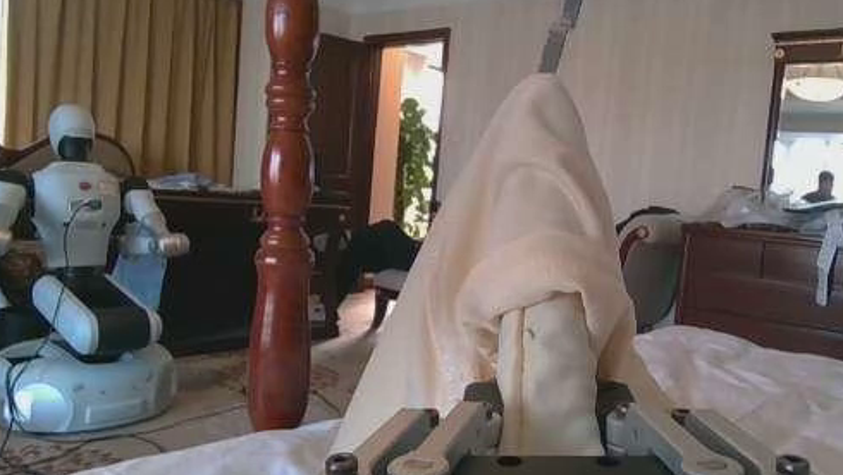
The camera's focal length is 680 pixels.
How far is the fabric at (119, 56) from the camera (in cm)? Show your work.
True size ≈ 154.5 cm
Opposite edges: (8, 46), (236, 67)
Size in pixels = √((236 − 8)² + (67 − 46)²) = 229 px
Depth = focal length × true size / size in pixels = 680 × 154.5 / 229 = 458.8 cm
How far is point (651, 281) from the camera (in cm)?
351.4
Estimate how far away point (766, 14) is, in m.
3.573
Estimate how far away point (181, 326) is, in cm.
319.1
